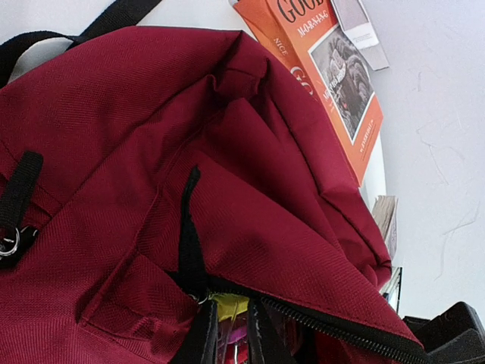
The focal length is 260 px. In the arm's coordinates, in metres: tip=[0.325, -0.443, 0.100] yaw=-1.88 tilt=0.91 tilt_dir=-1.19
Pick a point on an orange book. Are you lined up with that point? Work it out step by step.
Orange book: pixel (333, 68)
Where the gripper would land, going straight down: (232, 306)
Gap right in the picture ≈ 0.214 m
Gap up in the picture ≈ 0.206 m
Picture right, in the arm's axes = (cos(yaw), sin(yaw)) = (cos(-1.88), sin(-1.88)) = (-0.304, -0.953)
Picture up, in the arm's axes = (-sin(yaw), cos(yaw)) = (0.953, -0.304)
Move = gap right × picture right + gap up × picture up = 0.214 × (-0.304, -0.953) + 0.206 × (0.953, -0.304) = (0.131, -0.267) m
Target = tip + move = (0.325, -0.443) + (0.131, -0.267) = (0.456, -0.710) m
Distance to move = √(0.131² + (-0.267)²) = 0.297 m
Lined up (within 0.02 m)? 0.297 ≥ 0.02, so no
